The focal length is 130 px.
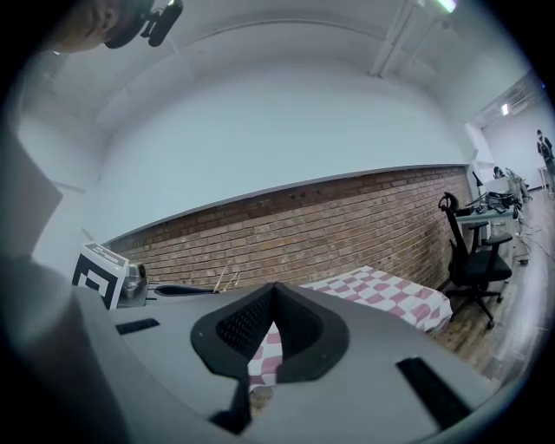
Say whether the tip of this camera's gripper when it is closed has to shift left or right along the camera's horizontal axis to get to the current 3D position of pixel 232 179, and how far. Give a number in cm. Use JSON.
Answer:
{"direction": "left", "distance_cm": 28.3}

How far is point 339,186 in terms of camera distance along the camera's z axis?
91.0 centimetres

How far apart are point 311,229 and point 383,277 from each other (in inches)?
21.15

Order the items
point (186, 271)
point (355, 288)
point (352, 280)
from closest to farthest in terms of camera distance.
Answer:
point (355, 288) → point (352, 280) → point (186, 271)

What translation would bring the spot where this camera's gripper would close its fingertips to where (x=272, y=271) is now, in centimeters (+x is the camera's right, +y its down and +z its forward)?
(-3.3, 30.1, 75.6)

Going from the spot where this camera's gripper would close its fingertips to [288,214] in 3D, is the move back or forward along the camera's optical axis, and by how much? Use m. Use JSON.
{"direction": "forward", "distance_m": 0.794}

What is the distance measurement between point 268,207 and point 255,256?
1.144 ft

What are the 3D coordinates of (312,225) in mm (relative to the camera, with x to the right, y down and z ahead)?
(235, 33, 888)

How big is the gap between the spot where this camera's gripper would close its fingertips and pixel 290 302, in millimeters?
30

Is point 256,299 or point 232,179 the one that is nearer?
point 256,299

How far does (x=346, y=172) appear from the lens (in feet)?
2.558

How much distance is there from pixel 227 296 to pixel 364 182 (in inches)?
45.21

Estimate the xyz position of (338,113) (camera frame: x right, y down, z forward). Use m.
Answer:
(0.482, -0.860, 0.826)

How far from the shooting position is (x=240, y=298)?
77mm

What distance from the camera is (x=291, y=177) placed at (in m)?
0.784

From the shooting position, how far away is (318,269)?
854 millimetres

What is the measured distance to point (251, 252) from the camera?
34.64 inches

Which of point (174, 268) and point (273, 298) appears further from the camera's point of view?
point (174, 268)

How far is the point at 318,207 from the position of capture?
89.9 centimetres

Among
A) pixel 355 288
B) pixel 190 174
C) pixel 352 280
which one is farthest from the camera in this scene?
pixel 190 174

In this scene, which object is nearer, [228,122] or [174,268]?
[228,122]

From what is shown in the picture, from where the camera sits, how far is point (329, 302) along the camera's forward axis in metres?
0.074

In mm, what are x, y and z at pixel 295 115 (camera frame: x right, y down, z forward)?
(124, -779, 823)

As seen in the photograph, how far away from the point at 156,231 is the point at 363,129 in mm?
1950

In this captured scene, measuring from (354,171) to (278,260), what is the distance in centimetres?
79.2

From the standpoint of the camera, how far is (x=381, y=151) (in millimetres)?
790

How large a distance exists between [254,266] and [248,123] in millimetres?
1030
